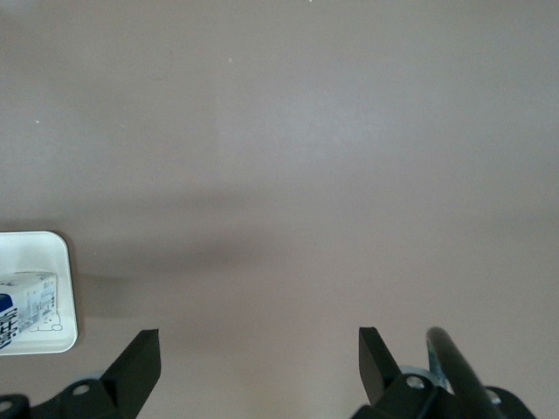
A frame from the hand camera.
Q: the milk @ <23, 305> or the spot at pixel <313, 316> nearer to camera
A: milk @ <23, 305>
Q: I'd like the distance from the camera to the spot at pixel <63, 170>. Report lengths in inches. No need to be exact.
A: 22
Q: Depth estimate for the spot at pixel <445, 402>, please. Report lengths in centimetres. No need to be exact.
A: 10
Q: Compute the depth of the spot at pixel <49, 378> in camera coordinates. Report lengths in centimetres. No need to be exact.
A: 61
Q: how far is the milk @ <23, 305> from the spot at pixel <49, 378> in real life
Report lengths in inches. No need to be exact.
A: 8
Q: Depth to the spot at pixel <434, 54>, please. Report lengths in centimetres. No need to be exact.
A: 55
